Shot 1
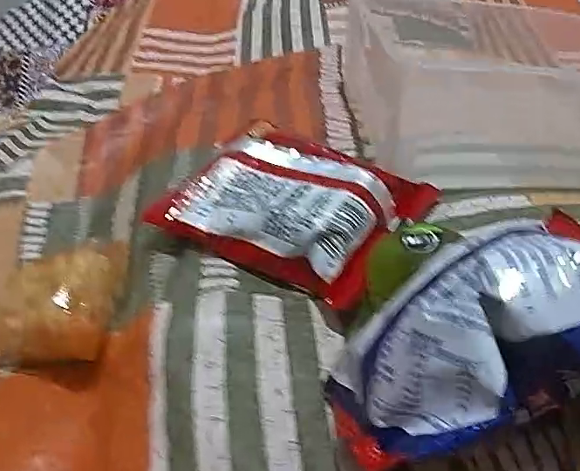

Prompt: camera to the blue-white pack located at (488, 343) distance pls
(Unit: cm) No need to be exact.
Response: Approximately 12 cm.

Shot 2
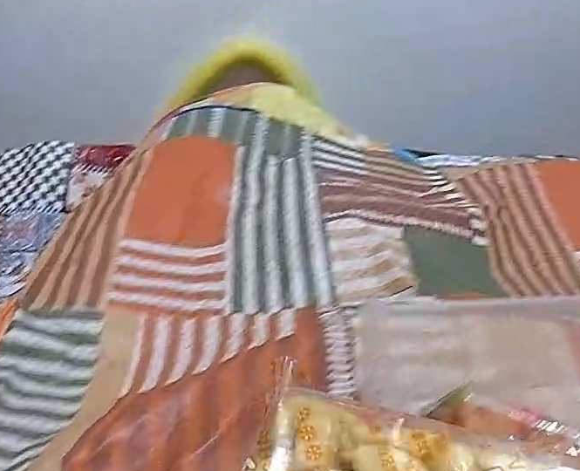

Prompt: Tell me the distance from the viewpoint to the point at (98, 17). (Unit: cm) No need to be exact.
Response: Approximately 135 cm.

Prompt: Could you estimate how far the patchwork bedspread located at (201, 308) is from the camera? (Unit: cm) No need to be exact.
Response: Approximately 51 cm.

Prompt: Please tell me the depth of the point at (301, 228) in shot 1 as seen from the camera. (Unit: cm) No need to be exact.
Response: Approximately 23 cm.

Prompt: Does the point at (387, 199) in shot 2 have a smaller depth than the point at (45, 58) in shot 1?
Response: Yes.

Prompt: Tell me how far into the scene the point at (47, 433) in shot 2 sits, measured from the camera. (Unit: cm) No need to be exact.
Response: Approximately 36 cm.

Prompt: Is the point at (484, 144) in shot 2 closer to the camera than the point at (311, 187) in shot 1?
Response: No.

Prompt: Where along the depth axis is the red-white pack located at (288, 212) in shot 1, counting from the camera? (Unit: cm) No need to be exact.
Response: Approximately 23 cm.

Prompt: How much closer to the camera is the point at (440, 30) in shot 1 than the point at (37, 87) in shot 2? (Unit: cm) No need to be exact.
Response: 106 cm.

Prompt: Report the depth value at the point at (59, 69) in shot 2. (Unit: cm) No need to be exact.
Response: Approximately 140 cm.

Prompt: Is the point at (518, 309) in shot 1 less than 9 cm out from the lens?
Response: No.

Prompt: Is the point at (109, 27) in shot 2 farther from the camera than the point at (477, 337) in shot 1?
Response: Yes.

